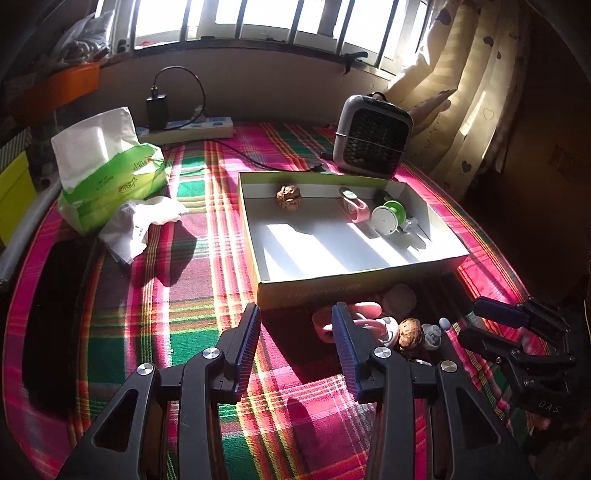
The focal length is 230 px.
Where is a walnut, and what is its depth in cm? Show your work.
Position in the image: (288, 197)
Edge pixels: (288, 185), (288, 211)
Size in the image = 211 - 185 = 26 px
True size ≈ 2.7 cm
Depth = focal length · true size / size in the image = 230 · 2.7 / 26 = 23.9 cm
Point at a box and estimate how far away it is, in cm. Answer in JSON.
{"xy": [306, 255], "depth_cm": 20.7}
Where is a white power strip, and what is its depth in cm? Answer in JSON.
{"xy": [220, 127], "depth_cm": 36.0}
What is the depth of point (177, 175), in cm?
26.7
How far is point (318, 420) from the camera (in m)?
0.115
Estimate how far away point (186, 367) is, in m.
0.066
